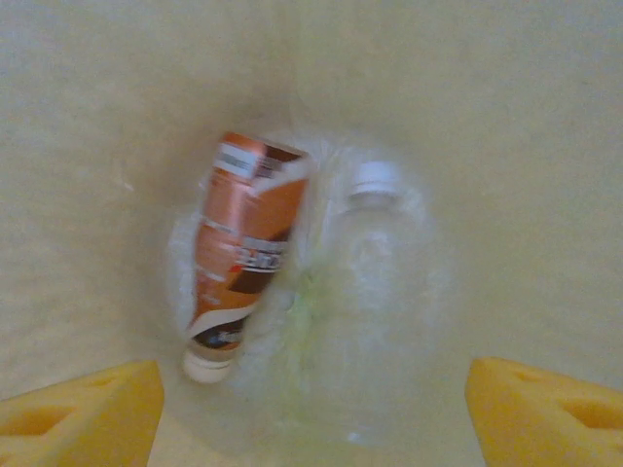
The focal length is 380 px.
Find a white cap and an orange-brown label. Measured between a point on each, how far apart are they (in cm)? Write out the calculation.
White cap: at (201, 370), depth ≈ 25.4 cm
Orange-brown label: at (258, 180), depth ≈ 21.4 cm
Offset across the image ≈ 12.8 cm
Depth offset = 25.4 - 21.4 = 4.0 cm
Straight-line distance = √(offset across the image² + depth offset²) = √(12.8² + 4.0²) = 13.4 cm
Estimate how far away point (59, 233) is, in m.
0.178
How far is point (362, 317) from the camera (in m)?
0.277
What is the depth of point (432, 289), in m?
0.271
